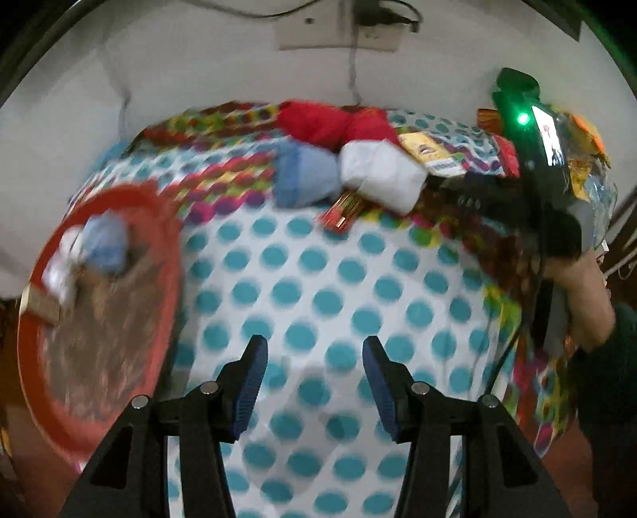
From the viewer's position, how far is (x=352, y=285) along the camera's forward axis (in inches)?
7.78

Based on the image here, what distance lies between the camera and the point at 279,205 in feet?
0.746

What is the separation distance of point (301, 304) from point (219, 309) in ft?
0.227

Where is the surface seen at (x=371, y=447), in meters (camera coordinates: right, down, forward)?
(0.041, 0.124, 0.141)

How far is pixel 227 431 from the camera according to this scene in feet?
0.203

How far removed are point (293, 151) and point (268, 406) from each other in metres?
0.212

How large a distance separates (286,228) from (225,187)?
0.320 feet

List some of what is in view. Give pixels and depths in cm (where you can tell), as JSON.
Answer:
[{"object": "cloth", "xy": [319, 279], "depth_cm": 20.1}, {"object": "red basket", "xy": [100, 319]}, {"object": "white sock", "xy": [71, 246]}]

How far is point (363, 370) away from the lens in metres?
0.167

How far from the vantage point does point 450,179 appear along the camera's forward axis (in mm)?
185

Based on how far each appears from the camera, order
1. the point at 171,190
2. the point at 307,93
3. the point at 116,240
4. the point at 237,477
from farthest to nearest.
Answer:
the point at 307,93 → the point at 171,190 → the point at 116,240 → the point at 237,477

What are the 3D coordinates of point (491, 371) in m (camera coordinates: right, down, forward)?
(0.152, 0.082, 0.158)

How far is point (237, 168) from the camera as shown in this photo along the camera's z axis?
0.266m

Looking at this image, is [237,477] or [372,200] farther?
[372,200]

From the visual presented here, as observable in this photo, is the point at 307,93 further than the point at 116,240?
Yes

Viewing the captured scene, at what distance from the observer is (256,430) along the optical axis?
0.148 meters

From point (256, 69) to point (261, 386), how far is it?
388 mm

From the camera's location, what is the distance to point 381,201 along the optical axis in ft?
0.681
